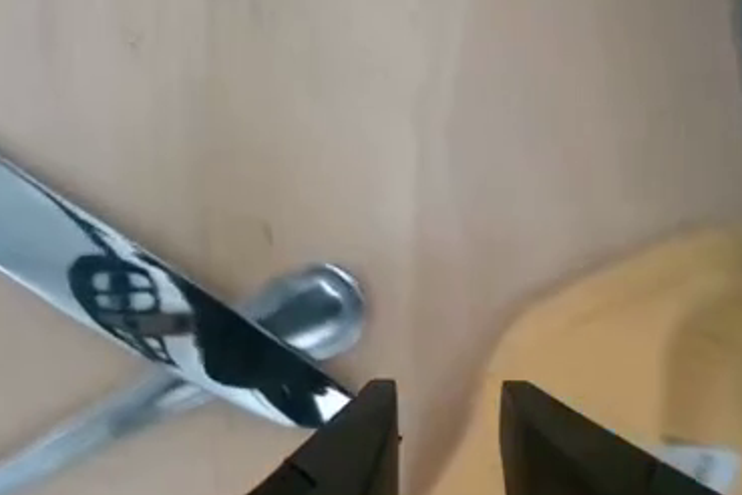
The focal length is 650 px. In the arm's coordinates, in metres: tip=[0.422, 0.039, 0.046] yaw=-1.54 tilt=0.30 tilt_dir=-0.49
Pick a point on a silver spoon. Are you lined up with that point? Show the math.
Silver spoon: at (306, 306)
Where the gripper would land: (397, 356)
Error right in the image ≈ -0.023 m
Error up in the image ≈ 0.013 m
Image right, in the arm's axes = (cos(yaw), sin(yaw)) = (cos(-1.54), sin(-1.54)) = (0.031, -1.000)
Image up, in the arm's axes = (-sin(yaw), cos(yaw)) = (1.000, 0.031)
Move = error right · image right + error up · image up = -0.023 · (0.031, -1.000) + 0.013 · (1.000, 0.031) = (0.012, 0.023) m
New position = tip + move = (0.422, 0.039) + (0.012, 0.023) = (0.434, 0.062) m
Length of the move = √(0.012² + 0.023²) = 0.026 m
Lined up (within 0.02 m)? 0.026 ≥ 0.02, so no
